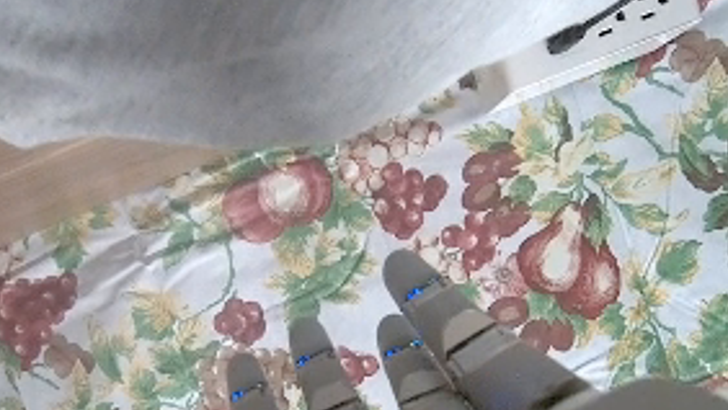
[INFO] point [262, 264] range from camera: 49.5 cm
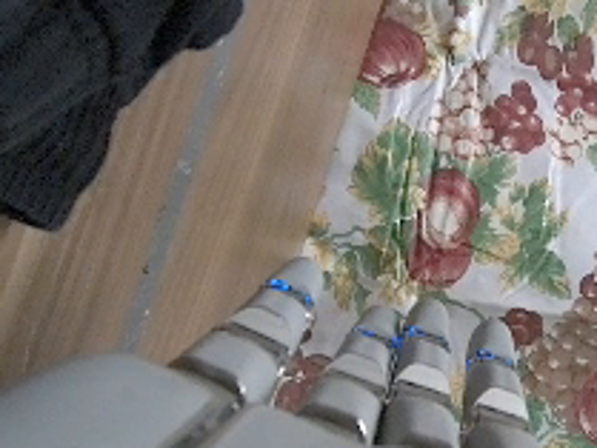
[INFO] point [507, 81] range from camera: 55.5 cm
